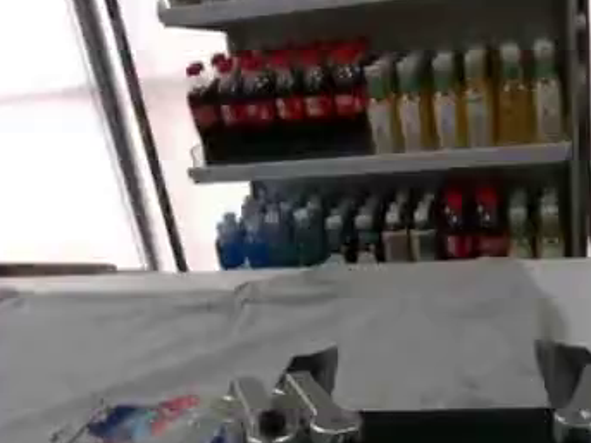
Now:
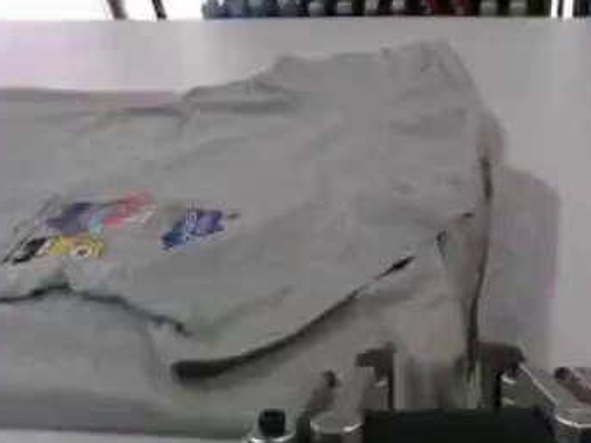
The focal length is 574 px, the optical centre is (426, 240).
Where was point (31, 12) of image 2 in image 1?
[62, 231]
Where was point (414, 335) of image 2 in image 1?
out of view
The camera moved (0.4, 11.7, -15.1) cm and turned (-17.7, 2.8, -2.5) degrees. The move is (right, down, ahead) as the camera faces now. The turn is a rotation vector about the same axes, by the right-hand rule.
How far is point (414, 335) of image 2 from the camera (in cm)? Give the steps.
Match in image 1: out of view, so can't triangulate
Depth ≈ 26.8 cm
